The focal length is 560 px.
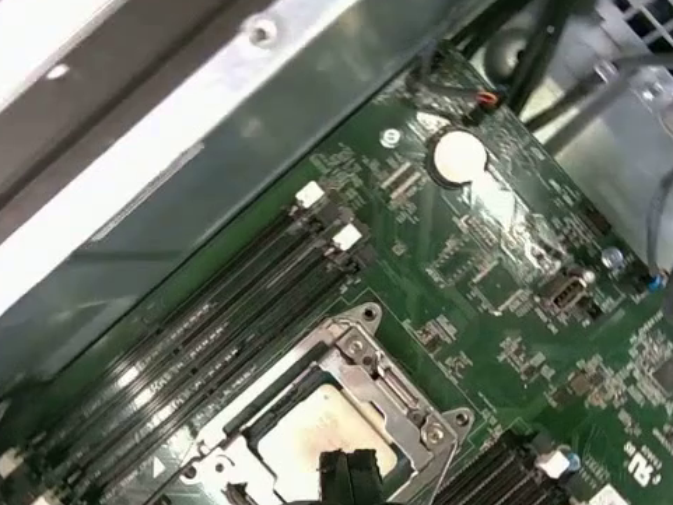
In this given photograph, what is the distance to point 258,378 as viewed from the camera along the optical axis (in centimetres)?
21.5

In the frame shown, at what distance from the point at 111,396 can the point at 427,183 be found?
0.149m

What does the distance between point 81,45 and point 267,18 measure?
23 mm

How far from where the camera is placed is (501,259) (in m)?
0.223

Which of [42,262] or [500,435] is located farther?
[500,435]

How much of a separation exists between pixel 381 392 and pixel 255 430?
5.1cm

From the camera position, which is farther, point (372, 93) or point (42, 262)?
point (372, 93)

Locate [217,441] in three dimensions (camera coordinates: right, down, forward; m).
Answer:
(-0.046, 0.073, 0.213)

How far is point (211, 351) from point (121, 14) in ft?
0.535

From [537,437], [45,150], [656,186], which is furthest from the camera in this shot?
[656,186]

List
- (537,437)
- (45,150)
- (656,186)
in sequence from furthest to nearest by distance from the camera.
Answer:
(656,186) → (537,437) → (45,150)

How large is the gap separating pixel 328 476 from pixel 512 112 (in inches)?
6.18

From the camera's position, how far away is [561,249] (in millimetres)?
224

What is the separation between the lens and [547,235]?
224 millimetres

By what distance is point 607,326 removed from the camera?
22.6 centimetres

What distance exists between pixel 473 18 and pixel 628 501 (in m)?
0.208

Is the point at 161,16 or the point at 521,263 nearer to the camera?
the point at 161,16

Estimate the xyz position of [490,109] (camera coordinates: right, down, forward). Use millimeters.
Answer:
(57, -53, 207)

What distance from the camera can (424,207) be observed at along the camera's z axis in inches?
8.70

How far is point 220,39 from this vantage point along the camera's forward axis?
2.67 inches

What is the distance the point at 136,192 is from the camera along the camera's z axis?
2.64 inches

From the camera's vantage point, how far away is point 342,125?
0.219 m

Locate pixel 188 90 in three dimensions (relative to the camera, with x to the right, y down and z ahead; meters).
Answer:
(-0.018, -0.020, 0.067)
